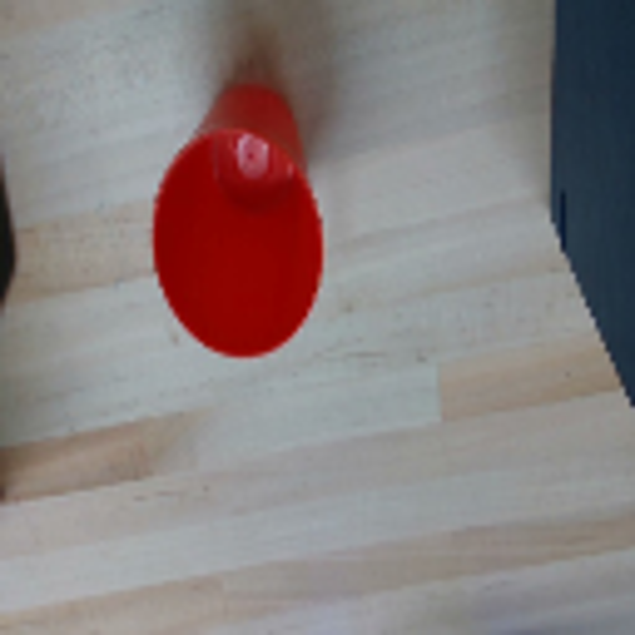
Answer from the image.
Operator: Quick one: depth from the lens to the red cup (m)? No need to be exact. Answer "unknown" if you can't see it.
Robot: Approximately 0.30 meters.
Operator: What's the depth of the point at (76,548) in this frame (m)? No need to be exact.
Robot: The point at (76,548) sits about 0.40 meters away.
